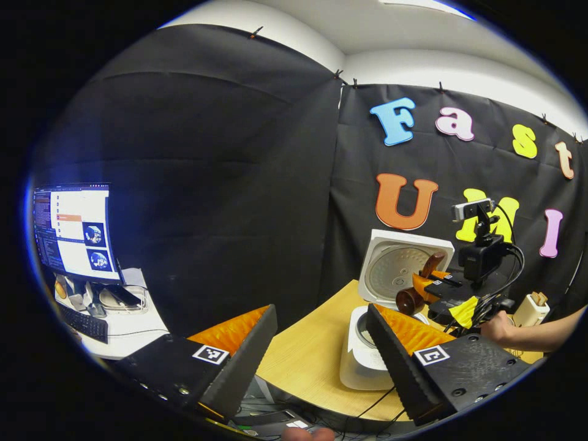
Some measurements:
The camera sees point 242,327 at a depth of 0.106 metres.
In the real scene, point 317,86 and point 242,327 are separated by 1.123 metres, point to point.
In the comparison between point 450,171 and point 317,86, the closer to the camera is point 450,171.
The distance from the camera to point 320,144 is 0.900 metres.
In camera coordinates, point 383,285 has a depth of 0.432 metres.
The photo places point 361,289 at a depth of 0.441 metres.
